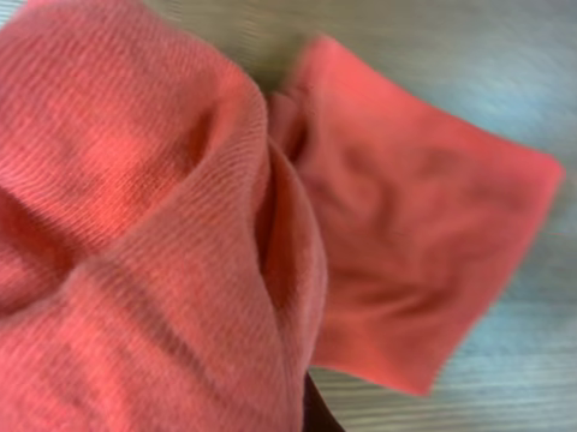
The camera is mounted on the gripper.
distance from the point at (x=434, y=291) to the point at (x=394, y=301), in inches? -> Approximately 1.1 inches.
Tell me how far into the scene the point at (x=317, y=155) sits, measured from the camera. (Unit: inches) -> I'd estimate 8.6 inches.
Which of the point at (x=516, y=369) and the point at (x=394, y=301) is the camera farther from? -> The more distant is the point at (x=516, y=369).
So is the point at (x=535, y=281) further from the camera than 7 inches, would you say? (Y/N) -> Y
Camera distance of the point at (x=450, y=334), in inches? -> About 10.5 inches.
